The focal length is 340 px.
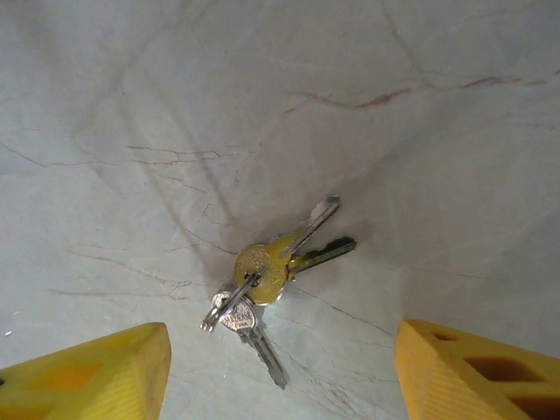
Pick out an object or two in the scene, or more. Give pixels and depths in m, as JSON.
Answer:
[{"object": "key", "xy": [262, 269], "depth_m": 0.101}]

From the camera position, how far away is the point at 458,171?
0.083 meters

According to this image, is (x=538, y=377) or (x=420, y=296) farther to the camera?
(x=420, y=296)

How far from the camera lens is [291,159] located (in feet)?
0.308

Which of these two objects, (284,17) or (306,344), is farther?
(306,344)

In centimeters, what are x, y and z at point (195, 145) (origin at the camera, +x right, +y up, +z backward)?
(-2.3, 1.9, -10.0)

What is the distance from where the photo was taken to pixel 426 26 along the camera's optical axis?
0.253ft

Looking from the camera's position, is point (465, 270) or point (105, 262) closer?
point (465, 270)

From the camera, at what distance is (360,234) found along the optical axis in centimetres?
9.4

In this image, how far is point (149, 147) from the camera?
0.105m

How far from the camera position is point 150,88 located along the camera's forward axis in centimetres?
9.9

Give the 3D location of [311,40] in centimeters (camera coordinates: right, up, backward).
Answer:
(0.9, 4.2, -8.4)

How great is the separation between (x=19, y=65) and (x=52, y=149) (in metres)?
0.027

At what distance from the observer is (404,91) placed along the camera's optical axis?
0.082 metres

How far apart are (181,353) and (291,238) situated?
0.064 meters

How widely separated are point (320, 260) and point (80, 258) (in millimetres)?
88

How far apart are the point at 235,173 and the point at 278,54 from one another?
34mm

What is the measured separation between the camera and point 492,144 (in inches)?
3.15
